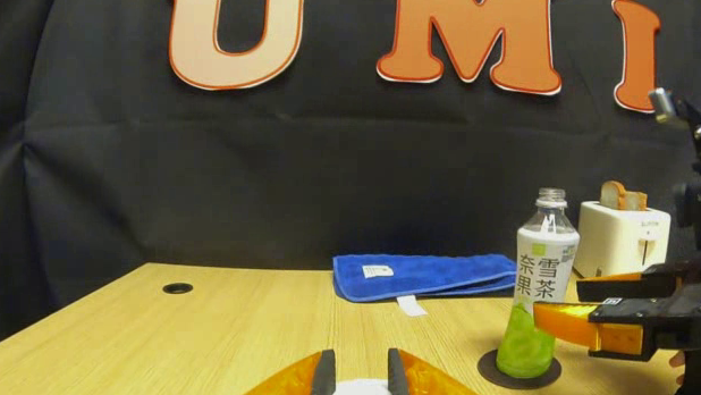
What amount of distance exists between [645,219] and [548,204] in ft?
1.116

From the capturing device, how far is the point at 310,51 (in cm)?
61.7

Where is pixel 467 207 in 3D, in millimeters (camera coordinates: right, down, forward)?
(223, 20, 665)

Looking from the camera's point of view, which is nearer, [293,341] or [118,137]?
[293,341]

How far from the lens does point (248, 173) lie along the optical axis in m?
0.668

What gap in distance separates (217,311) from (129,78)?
53.8 cm

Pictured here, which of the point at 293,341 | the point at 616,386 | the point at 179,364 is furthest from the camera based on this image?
the point at 293,341

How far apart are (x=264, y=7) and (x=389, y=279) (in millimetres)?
616

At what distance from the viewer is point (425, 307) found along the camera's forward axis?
1.769ft

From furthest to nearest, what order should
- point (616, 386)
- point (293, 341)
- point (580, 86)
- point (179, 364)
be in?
point (580, 86), point (293, 341), point (179, 364), point (616, 386)

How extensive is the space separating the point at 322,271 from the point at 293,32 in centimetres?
53.3

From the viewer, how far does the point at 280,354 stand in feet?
1.310

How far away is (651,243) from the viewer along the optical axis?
45.0cm

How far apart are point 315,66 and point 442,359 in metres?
0.573

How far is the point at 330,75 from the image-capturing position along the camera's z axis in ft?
2.059

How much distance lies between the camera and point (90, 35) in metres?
0.545

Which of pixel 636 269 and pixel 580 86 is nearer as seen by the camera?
pixel 636 269

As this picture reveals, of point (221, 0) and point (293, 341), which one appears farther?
point (221, 0)

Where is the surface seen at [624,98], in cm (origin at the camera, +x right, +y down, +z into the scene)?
(56.0, -23.6, 56.4)

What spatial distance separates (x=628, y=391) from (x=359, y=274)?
48.0cm

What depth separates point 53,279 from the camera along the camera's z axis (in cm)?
60.6

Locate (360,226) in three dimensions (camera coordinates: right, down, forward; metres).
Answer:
(0.018, 0.063, 0.689)

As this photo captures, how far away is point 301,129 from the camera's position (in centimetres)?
65.1
